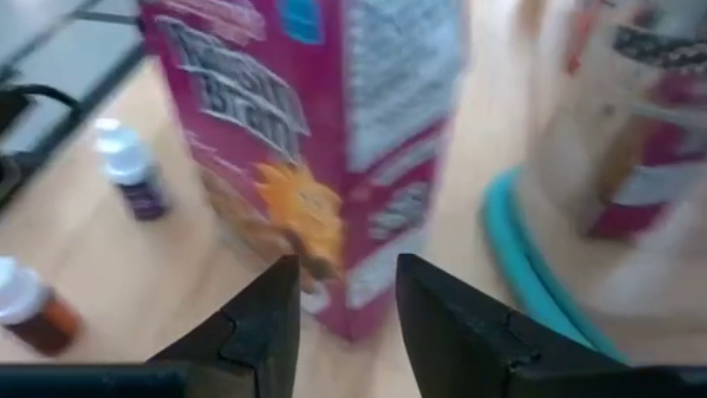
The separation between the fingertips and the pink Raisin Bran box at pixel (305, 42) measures 5 cm.
